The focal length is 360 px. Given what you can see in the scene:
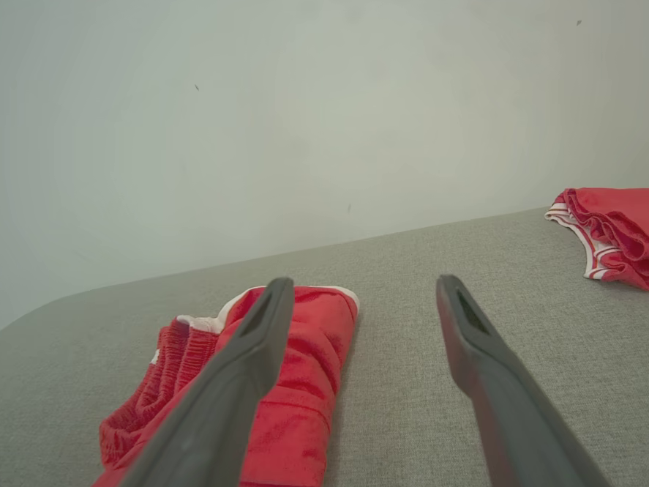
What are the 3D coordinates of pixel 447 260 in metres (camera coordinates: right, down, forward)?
(0.126, 0.017, 0.359)

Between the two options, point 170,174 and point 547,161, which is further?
point 170,174

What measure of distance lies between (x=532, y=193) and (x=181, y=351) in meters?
0.553

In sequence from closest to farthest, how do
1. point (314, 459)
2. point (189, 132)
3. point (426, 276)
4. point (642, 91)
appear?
point (314, 459)
point (426, 276)
point (642, 91)
point (189, 132)

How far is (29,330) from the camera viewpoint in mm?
541

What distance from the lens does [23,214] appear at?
807mm

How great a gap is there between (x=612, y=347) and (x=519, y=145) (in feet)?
1.363

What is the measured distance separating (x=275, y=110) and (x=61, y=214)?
506mm

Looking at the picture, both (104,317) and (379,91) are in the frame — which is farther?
(379,91)

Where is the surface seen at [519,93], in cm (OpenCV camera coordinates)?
(29.1, -22.7, 50.7)

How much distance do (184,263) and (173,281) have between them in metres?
0.253

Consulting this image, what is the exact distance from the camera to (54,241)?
32.21 inches

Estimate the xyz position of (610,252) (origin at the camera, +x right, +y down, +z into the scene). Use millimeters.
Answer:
(237, 7, 268)

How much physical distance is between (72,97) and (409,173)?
0.595 m

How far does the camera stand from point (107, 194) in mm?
738

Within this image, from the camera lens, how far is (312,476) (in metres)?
0.182

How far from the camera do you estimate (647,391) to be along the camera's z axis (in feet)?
0.583

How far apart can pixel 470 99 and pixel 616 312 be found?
401 mm

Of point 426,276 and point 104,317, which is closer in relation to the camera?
point 426,276

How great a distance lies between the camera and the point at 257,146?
63.2 cm

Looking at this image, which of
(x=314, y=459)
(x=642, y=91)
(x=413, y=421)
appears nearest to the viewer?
(x=314, y=459)

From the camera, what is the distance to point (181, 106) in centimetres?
63.2

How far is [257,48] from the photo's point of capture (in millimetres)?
568
